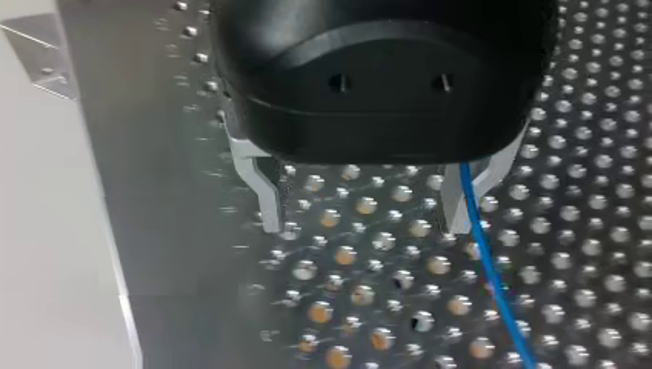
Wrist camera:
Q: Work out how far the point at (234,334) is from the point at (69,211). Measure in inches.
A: 3.7 inches
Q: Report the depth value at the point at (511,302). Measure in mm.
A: 217 millimeters
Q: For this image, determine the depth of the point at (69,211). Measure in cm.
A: 21.2 centimeters
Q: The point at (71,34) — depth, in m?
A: 0.246 meters
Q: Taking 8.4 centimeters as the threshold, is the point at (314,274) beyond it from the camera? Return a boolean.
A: true
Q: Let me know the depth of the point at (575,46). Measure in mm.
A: 306 millimeters
